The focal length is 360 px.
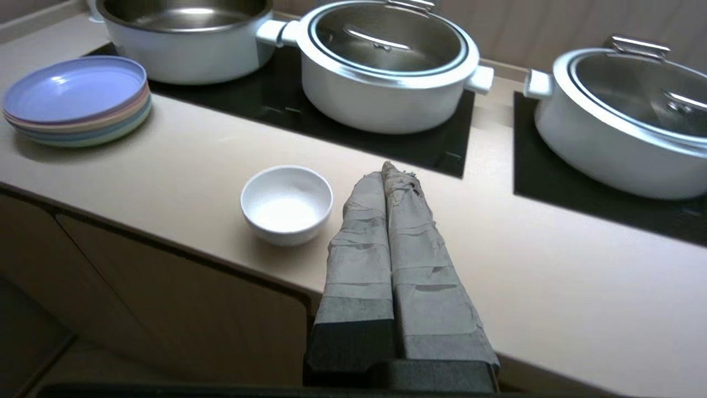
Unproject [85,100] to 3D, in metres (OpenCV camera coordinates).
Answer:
(-0.449, -0.165, 0.585)

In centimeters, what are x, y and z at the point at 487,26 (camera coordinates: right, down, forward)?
(30.7, -40.6, 82.4)

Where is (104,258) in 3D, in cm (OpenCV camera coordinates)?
(-40.5, 9.4, 56.8)

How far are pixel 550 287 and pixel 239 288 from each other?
1.371 ft

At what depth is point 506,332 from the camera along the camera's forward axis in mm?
417

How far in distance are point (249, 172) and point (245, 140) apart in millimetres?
78

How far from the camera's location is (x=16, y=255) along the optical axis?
0.706 meters

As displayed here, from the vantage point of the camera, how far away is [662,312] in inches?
17.97

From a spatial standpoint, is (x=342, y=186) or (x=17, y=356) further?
(x=17, y=356)

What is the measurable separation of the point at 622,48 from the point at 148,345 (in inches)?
51.88

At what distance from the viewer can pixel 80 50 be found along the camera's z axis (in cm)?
74.1

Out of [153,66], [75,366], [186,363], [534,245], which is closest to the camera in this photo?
[534,245]

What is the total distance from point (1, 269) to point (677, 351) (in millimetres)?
1280

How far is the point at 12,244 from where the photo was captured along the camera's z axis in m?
0.658

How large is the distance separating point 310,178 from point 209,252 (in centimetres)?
16.1

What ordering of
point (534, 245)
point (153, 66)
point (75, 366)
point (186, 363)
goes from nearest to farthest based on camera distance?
point (534, 245), point (153, 66), point (186, 363), point (75, 366)

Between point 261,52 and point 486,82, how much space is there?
441 mm

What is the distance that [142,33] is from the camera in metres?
0.603

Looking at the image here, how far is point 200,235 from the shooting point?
465 millimetres

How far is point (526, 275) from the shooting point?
0.476m

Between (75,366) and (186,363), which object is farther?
(75,366)

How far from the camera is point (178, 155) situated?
560 mm

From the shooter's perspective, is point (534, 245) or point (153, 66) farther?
point (153, 66)
